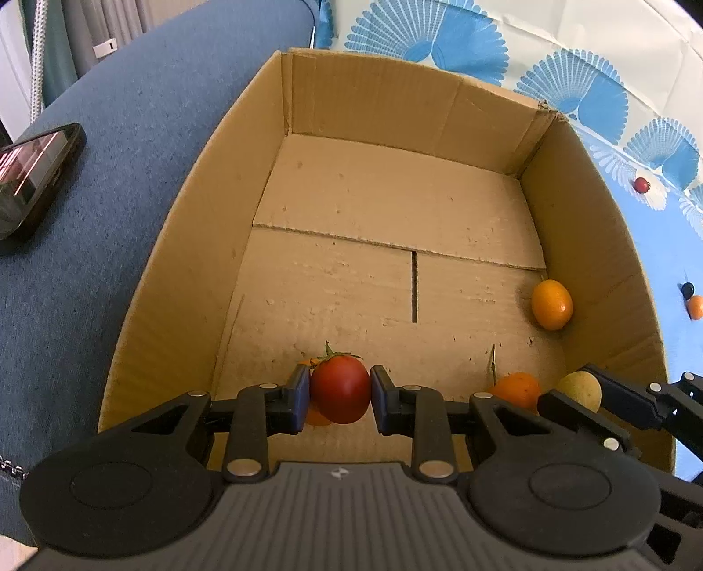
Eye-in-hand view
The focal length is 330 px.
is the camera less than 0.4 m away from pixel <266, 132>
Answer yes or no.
yes
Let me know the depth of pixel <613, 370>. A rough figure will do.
I'd say 0.16 m.
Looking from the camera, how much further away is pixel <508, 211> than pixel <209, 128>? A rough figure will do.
Pixel <508, 211> is 0.11 m farther back.
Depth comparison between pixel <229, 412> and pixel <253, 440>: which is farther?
Pixel <229, 412> is deeper.
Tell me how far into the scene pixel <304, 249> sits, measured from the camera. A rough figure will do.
I'd estimate 0.25 m.
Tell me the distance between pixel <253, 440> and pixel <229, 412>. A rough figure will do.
0.03 m
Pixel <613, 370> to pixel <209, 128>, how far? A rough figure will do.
Close to 0.32 m.
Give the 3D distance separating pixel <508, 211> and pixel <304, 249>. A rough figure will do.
roughly 0.21 m
